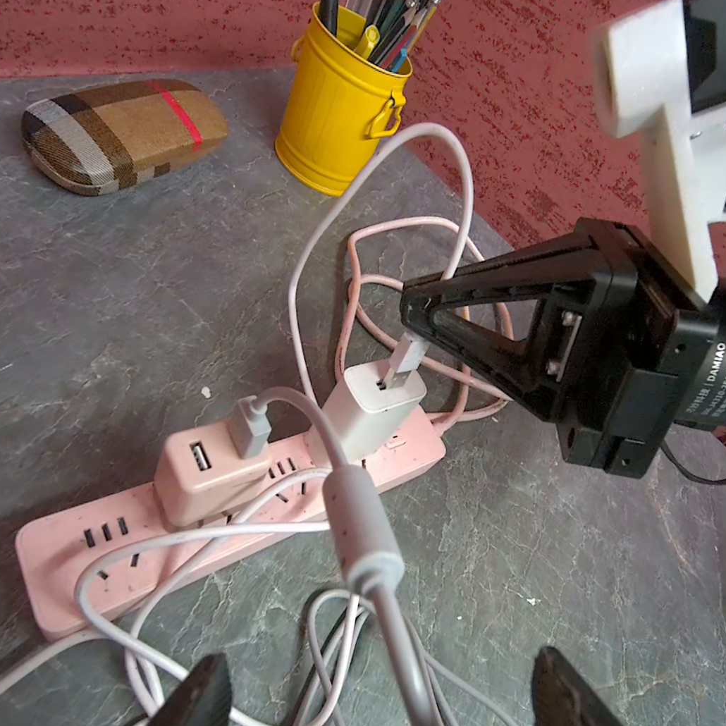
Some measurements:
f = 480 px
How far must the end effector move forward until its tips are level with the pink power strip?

approximately 84 mm

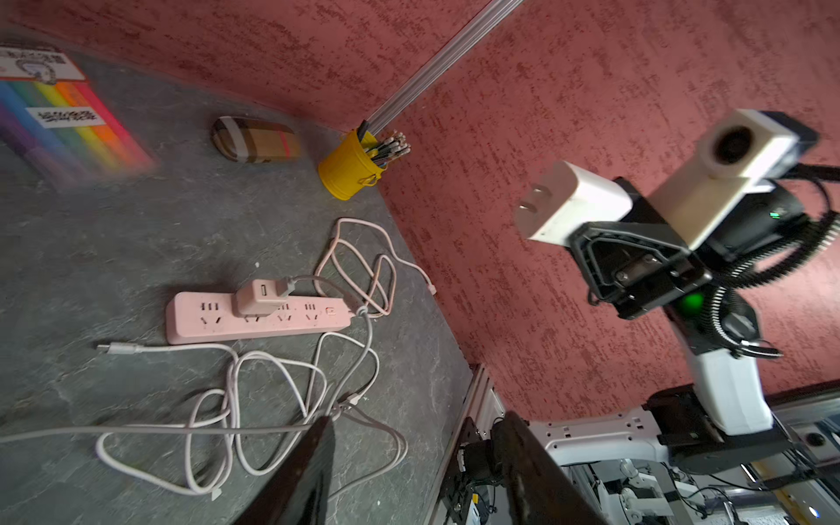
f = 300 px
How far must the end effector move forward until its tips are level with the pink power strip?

approximately 178 mm

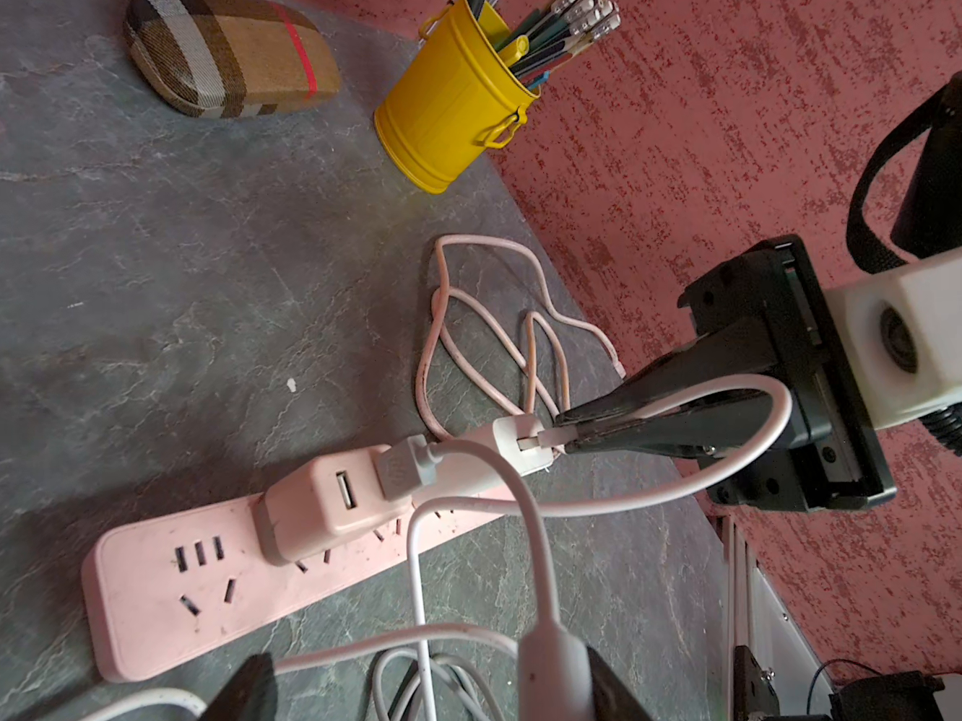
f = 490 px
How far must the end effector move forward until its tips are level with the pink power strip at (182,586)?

approximately 54 mm

